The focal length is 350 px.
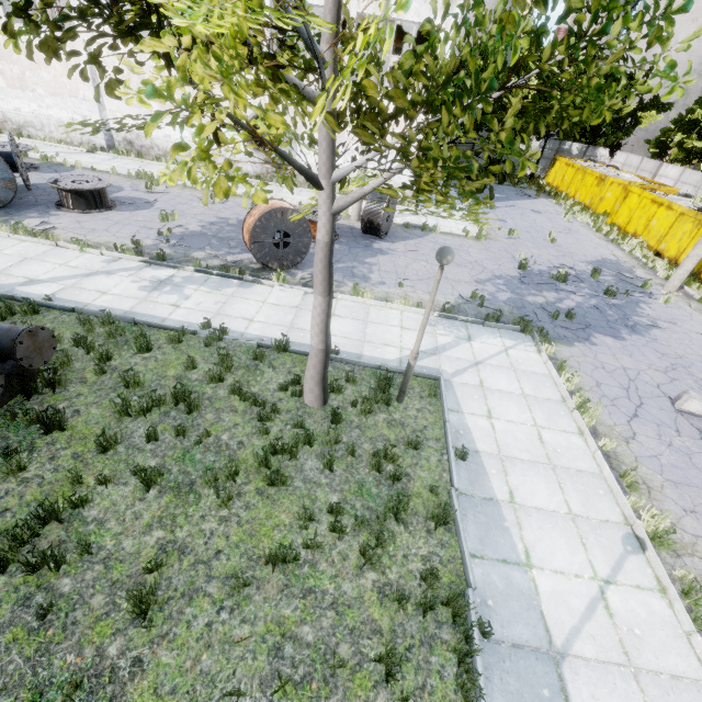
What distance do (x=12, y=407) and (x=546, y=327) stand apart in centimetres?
1338

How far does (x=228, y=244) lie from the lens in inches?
513

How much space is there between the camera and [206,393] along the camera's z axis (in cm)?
705

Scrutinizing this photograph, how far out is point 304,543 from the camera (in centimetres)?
480

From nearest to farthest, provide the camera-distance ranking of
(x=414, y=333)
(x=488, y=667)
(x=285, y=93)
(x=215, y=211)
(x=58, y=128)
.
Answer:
1. (x=285, y=93)
2. (x=488, y=667)
3. (x=414, y=333)
4. (x=215, y=211)
5. (x=58, y=128)

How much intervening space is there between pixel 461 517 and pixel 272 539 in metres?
2.91

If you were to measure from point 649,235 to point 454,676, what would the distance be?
25551 millimetres

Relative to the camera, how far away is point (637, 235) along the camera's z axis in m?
21.5

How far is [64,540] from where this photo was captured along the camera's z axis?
4.65 metres

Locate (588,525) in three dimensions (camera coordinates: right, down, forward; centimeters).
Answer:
(398, 293, 588)

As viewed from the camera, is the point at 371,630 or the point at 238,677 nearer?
the point at 238,677

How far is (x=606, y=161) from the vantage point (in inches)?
1481

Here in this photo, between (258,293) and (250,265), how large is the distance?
74.7 inches

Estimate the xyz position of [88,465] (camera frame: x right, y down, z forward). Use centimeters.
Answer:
(-413, 180, 551)

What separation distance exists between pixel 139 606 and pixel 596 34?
739 centimetres

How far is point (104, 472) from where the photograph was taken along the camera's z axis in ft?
17.9

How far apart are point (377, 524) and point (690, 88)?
398 feet

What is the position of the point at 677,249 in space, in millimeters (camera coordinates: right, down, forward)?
(17257, -5366, 18562)

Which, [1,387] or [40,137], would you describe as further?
[40,137]

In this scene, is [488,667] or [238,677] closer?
[238,677]

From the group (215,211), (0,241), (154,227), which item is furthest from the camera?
(215,211)

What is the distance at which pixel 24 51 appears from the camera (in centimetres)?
1880

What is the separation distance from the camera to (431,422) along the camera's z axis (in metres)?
7.26
